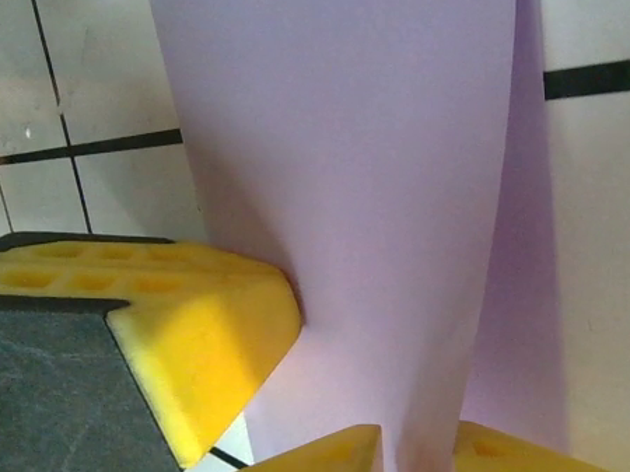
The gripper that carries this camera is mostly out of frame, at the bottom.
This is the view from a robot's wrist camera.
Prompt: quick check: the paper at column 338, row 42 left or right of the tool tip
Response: Left

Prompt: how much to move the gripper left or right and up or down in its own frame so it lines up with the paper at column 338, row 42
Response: Left: 13 millimetres / up: 61 millimetres

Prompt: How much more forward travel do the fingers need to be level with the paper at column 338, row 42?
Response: 39 millimetres

